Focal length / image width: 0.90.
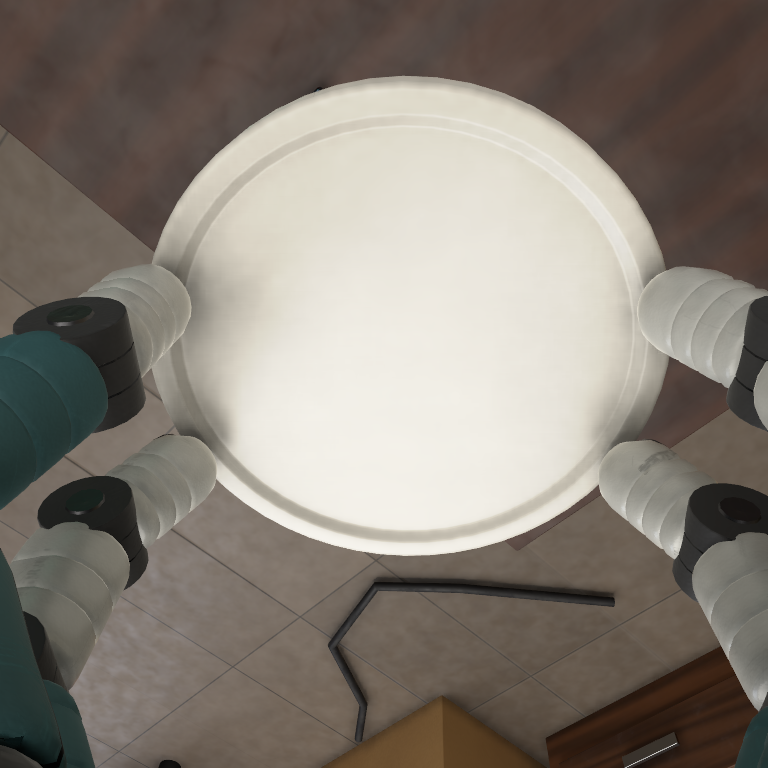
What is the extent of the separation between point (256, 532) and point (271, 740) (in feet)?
2.78

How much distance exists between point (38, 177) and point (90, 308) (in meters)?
1.41

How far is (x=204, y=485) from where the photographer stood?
14.1 centimetres

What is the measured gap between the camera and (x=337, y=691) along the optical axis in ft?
6.64

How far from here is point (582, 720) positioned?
2.02 metres

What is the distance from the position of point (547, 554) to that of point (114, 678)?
1.32 meters

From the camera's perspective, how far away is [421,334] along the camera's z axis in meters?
0.14

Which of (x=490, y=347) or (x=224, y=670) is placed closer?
(x=490, y=347)

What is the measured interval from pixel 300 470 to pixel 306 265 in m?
0.05

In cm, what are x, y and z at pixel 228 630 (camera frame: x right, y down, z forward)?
(-42.9, 68.0, 192.0)

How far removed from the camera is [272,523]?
5.640 ft

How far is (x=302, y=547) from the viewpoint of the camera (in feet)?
5.75

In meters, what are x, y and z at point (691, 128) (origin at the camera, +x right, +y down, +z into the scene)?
(0.188, -0.156, 0.425)

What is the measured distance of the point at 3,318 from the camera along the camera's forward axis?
4.840 feet

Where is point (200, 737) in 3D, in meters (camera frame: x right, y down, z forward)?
(-0.572, 1.103, 2.170)

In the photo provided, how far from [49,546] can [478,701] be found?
2.12m

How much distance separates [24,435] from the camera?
0.09 meters

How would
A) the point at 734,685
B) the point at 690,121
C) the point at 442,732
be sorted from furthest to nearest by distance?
the point at 442,732, the point at 734,685, the point at 690,121

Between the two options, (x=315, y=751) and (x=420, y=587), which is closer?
(x=420, y=587)

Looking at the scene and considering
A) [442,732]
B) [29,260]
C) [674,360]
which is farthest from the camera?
[442,732]

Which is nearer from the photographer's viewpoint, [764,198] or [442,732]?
[764,198]

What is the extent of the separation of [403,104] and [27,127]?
1.381 feet

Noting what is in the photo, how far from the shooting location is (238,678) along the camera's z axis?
201.9 cm
